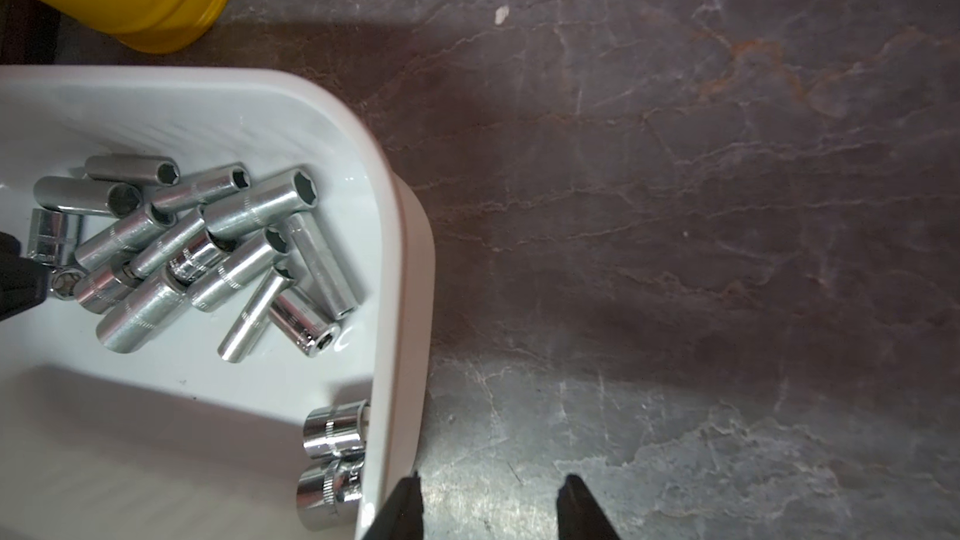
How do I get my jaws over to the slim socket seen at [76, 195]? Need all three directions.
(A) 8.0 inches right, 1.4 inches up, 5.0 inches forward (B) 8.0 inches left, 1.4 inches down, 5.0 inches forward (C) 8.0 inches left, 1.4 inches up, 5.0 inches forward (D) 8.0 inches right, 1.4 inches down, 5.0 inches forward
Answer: C
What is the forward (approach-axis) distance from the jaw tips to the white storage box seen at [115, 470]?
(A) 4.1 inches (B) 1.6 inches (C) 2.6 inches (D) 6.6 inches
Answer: C
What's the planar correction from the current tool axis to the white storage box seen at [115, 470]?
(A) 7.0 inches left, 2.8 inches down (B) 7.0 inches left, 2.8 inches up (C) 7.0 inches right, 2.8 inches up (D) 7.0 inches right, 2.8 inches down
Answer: A
